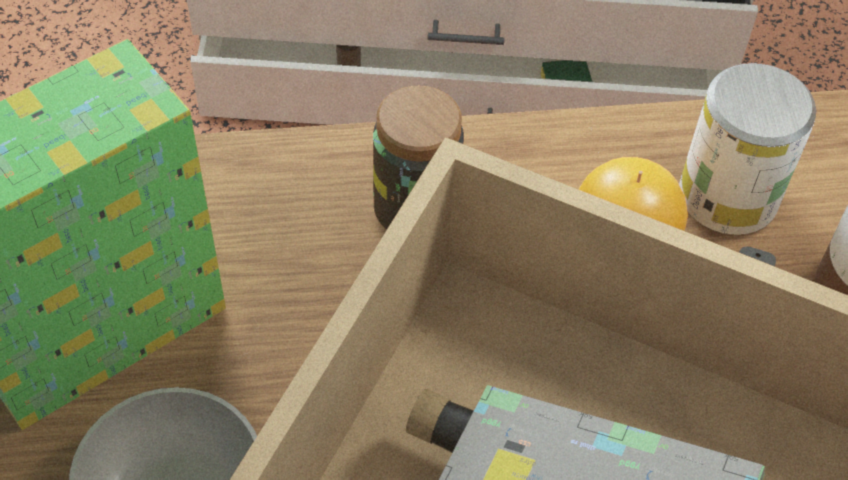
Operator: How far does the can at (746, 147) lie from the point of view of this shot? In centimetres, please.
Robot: 86.8cm.
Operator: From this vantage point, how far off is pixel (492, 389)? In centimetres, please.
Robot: 79.2cm.
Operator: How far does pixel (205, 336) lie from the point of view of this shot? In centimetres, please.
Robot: 88.9cm.
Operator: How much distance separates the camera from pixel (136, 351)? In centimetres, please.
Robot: 86.6cm.
